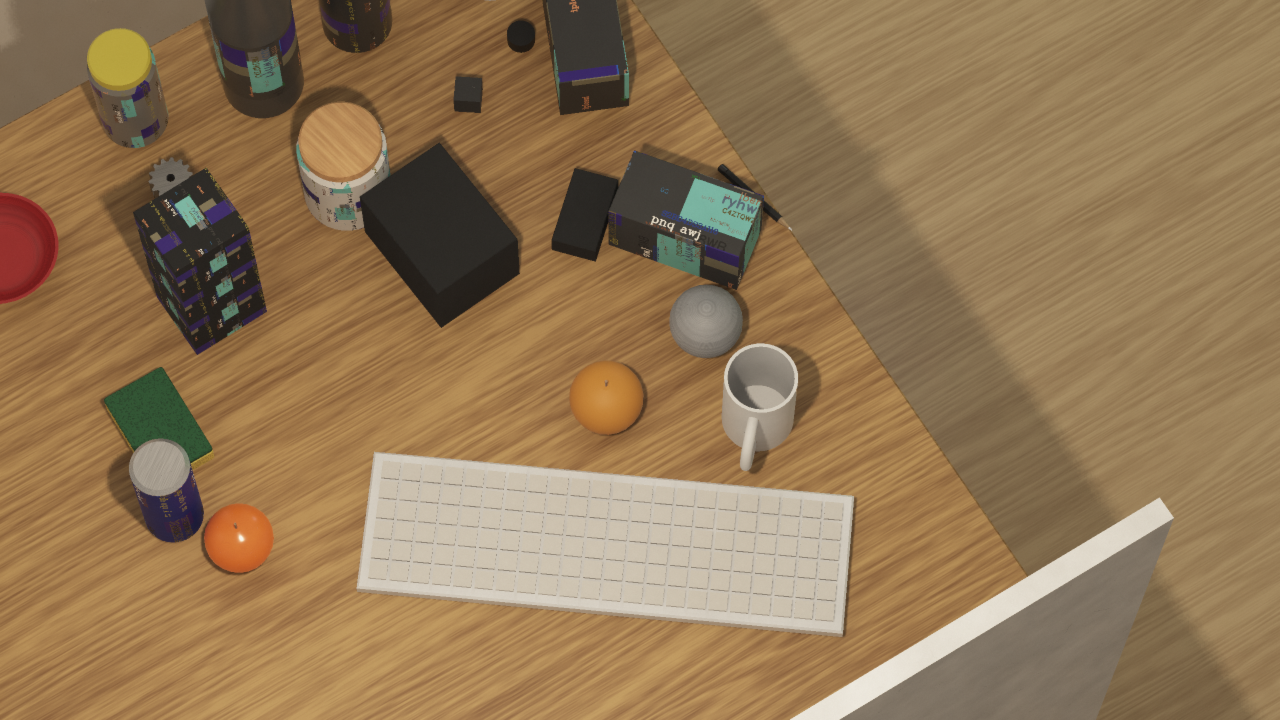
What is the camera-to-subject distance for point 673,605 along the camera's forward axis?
3.601 meters

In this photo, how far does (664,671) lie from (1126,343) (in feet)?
3.223

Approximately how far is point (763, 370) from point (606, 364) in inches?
5.59

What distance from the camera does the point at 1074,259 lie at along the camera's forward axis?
14.510 ft

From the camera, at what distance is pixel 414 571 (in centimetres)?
361.2

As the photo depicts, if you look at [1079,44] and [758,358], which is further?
[1079,44]

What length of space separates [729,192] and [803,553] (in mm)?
336

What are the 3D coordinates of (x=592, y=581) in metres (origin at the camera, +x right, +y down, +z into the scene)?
(-0.042, 0.197, 3.609)

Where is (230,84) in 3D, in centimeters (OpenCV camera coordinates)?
(-37.8, -25.4, 374.4)

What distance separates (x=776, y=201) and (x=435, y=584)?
97.4 centimetres

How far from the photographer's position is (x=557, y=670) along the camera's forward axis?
3.597 m

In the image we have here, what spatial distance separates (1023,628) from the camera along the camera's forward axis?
3226 mm

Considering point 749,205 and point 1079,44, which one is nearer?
point 749,205

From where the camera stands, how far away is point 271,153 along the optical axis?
3.778 metres

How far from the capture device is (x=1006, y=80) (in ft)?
14.766

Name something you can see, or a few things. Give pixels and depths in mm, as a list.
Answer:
- keyboard (606, 544): 3625 mm
- cap (521, 36): 3806 mm

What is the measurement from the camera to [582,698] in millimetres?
3587
